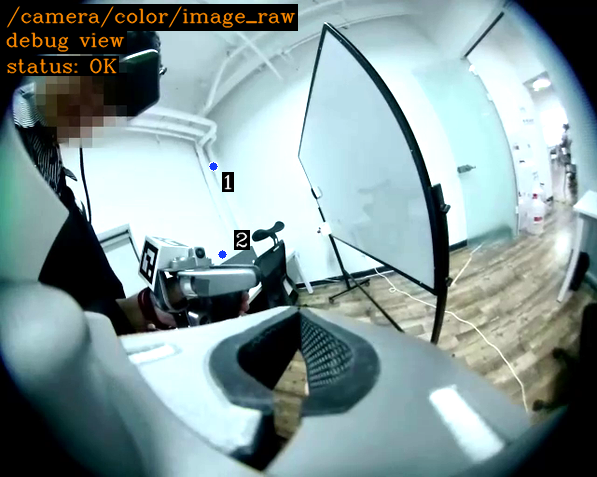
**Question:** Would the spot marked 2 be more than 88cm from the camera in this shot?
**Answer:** Yep.

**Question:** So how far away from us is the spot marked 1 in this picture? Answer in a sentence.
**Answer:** In camera coordinates, the spot marked 1 has a depth of 196cm.

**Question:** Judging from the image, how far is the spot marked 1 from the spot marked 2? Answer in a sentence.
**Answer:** The estimated distance from the spot marked 2 to the spot marked 1 is 146cm.

